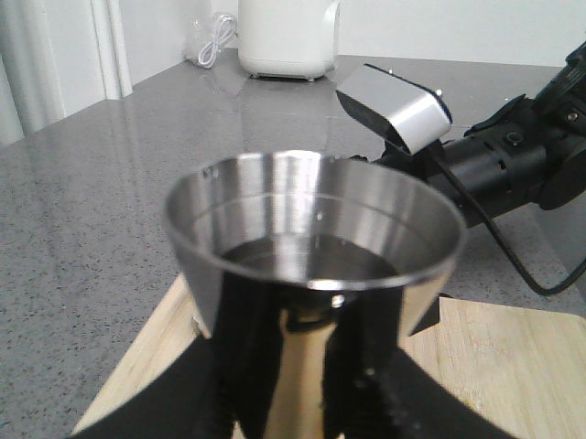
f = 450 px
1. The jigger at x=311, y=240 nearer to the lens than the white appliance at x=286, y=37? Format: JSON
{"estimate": true}
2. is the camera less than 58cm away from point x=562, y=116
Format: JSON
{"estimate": true}
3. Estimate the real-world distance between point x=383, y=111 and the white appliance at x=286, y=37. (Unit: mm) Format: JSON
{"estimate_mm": 732}
